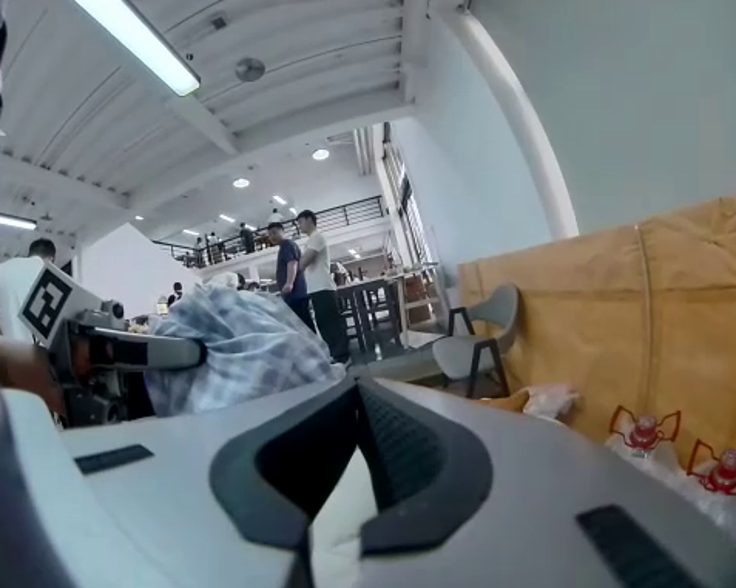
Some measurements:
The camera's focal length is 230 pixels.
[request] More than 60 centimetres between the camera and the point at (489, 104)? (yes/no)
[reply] Yes
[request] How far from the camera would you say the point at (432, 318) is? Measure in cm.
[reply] Approx. 317.9 centimetres
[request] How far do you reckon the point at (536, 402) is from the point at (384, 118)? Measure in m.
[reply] Approx. 2.513 metres
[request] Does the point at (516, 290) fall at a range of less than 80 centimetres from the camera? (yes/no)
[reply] No
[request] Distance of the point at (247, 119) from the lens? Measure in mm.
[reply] Approx. 1709 millimetres
